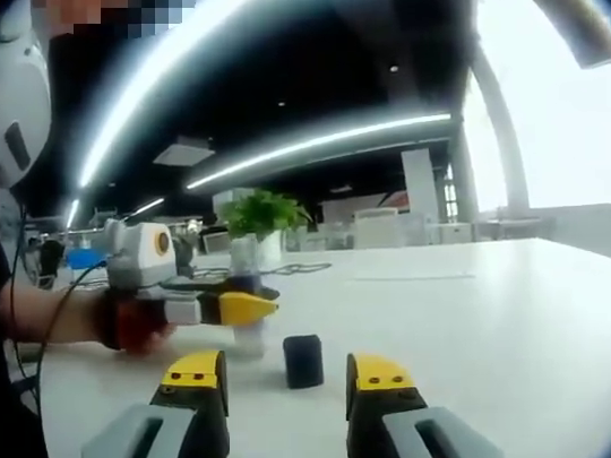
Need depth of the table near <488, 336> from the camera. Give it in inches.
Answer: 6.7 inches
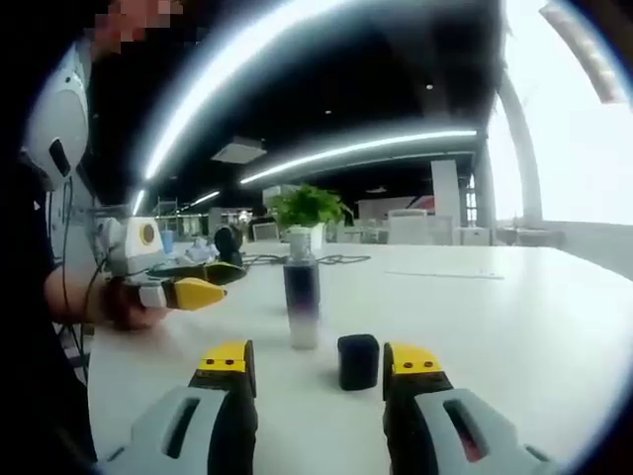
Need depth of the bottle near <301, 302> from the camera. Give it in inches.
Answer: 7.2 inches
